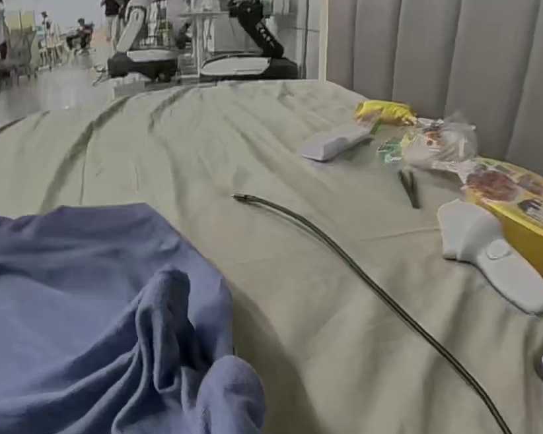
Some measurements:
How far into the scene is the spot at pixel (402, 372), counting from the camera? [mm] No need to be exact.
211 mm
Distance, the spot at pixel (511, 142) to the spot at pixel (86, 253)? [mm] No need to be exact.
591 mm
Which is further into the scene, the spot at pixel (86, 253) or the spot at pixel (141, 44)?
the spot at pixel (141, 44)
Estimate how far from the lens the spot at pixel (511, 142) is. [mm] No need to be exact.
513 mm
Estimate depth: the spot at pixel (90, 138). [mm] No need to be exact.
576 mm
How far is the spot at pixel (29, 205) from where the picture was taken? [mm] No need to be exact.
377 mm
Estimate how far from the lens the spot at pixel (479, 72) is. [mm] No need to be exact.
545 mm
